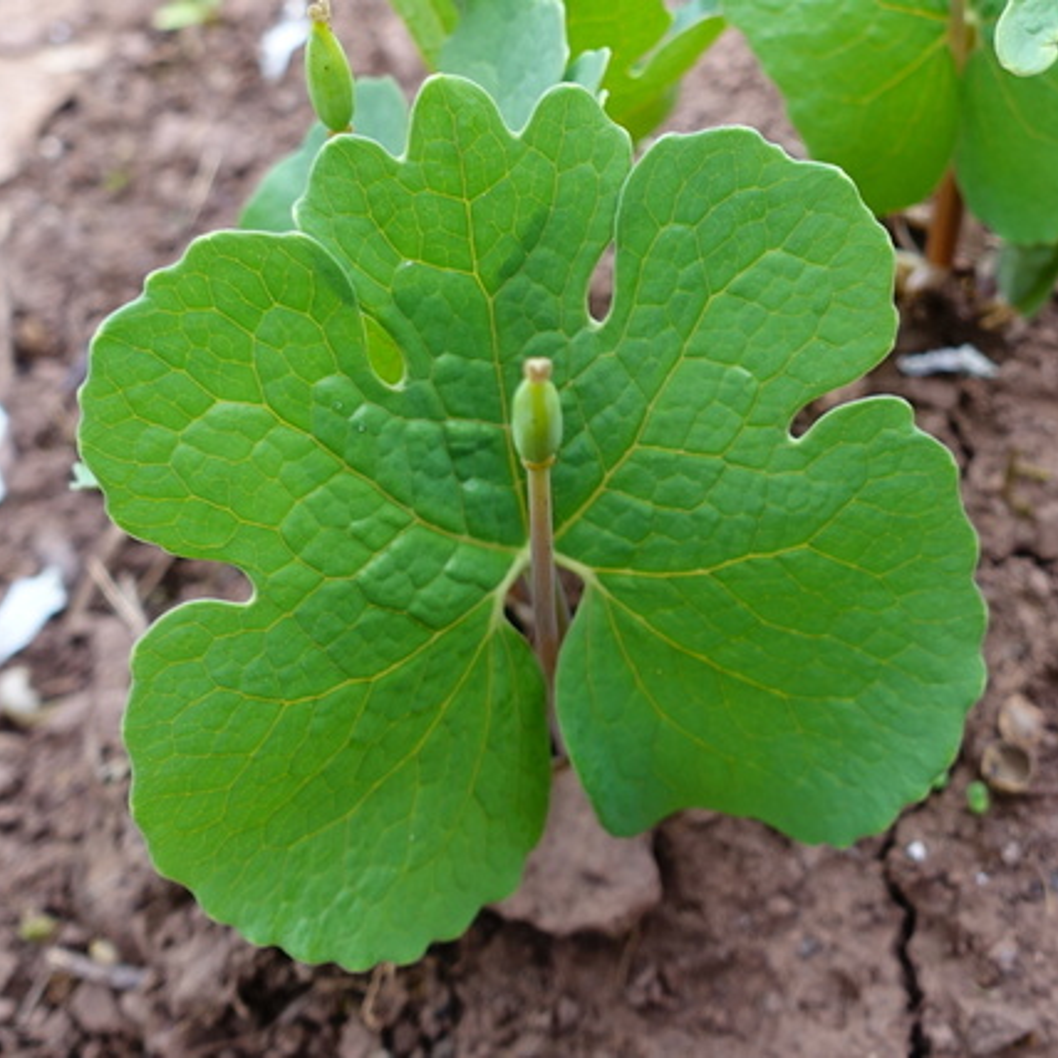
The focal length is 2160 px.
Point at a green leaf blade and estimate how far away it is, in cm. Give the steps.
Pixel: (754, 521)
Endpoints: (724, 130), (789, 833)
Apparent size = √((789 - 724)² + (833 - 130)²) = 706 px
Physical size ≈ 9.3 cm
Distance from the camera = focal length · physical size / apparent size = 2160 · 9.3 / 706 = 28.5 cm
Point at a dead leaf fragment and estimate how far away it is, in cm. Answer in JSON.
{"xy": [1, 122], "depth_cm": 48.3}
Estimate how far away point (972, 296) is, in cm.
38.1
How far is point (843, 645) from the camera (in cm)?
28.6
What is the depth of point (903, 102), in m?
0.338
